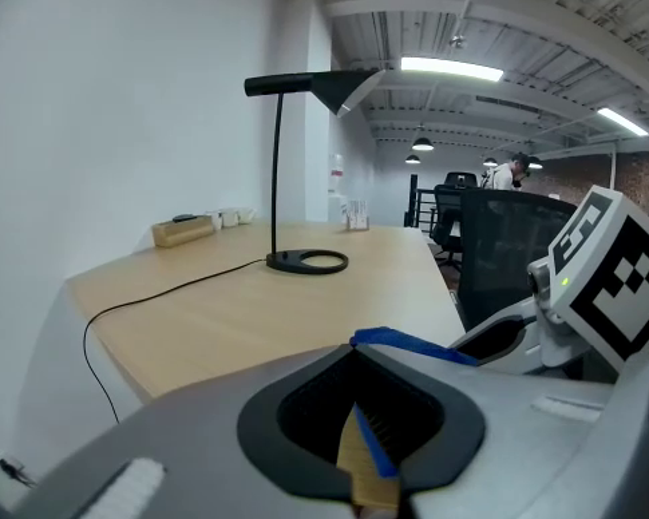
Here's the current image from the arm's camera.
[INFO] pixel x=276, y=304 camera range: 35 centimetres
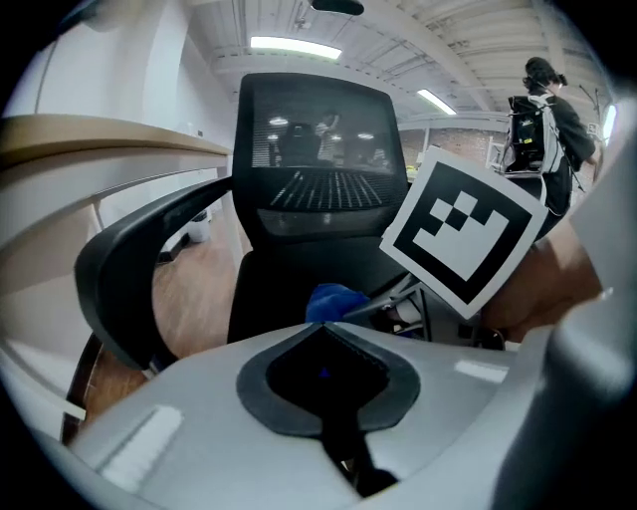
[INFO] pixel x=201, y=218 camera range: 129 centimetres
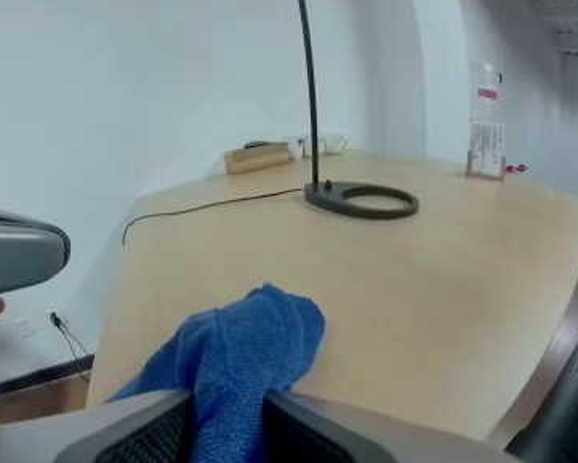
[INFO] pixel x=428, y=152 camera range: 119 centimetres
